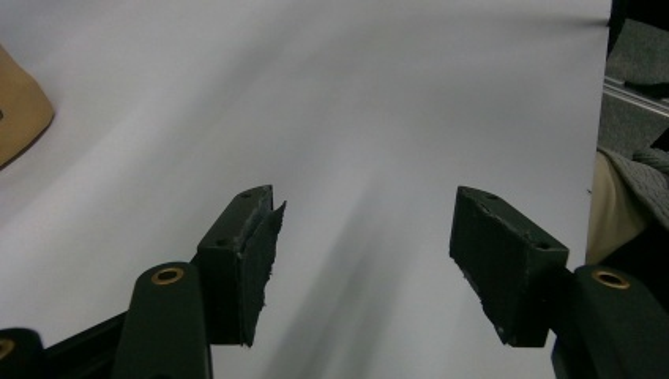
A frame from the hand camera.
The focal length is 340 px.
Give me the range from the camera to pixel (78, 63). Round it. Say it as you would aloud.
twenty-two centimetres
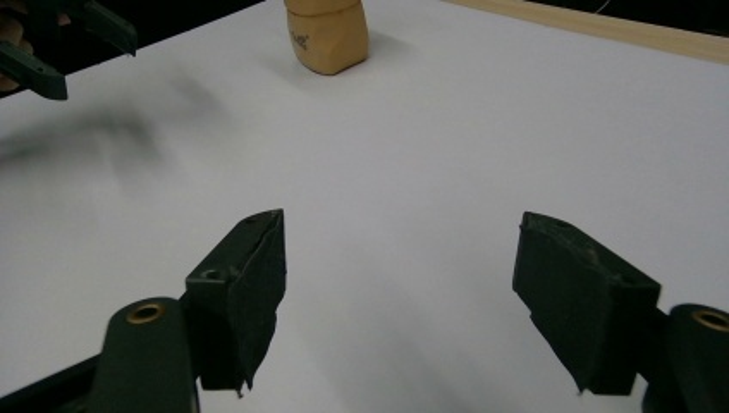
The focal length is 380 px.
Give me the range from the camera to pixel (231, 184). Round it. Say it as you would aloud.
twenty-eight centimetres
